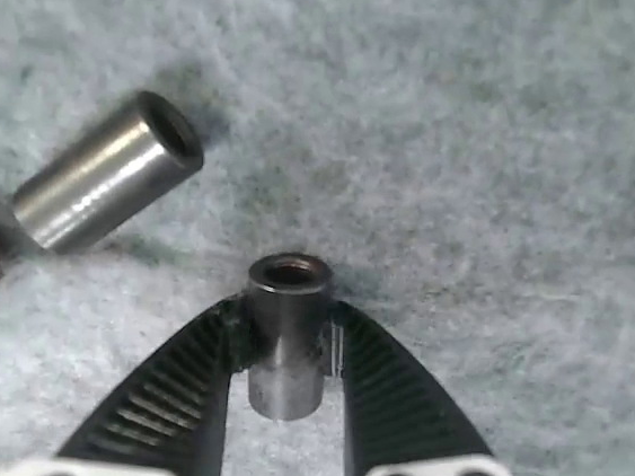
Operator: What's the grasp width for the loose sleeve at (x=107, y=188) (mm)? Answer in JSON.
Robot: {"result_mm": 17}
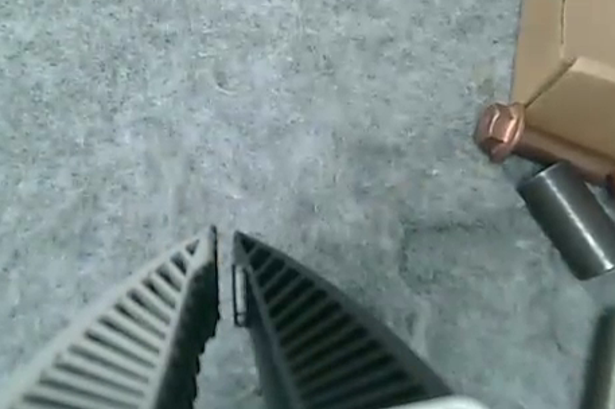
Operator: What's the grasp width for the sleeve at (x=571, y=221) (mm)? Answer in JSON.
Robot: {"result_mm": 19}
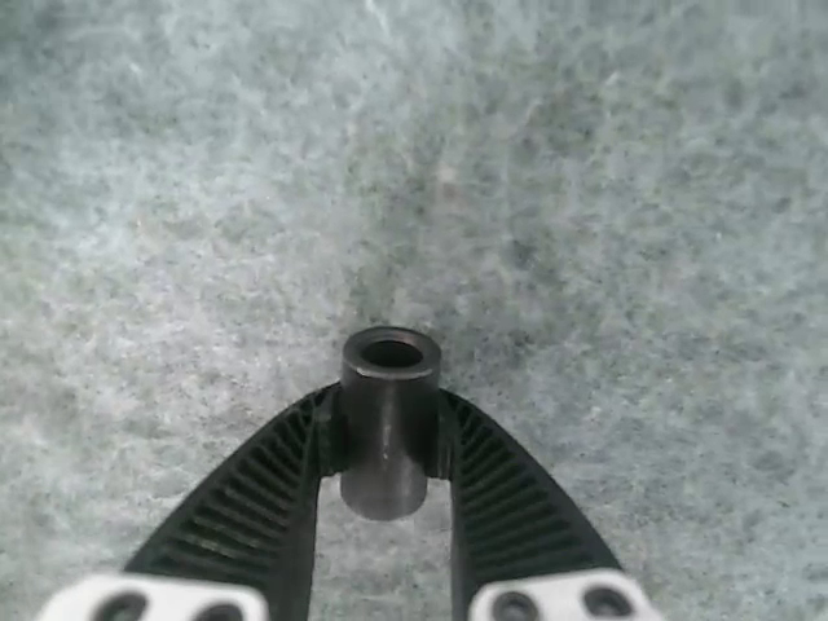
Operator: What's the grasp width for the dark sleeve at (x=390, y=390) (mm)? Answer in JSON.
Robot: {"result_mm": 21}
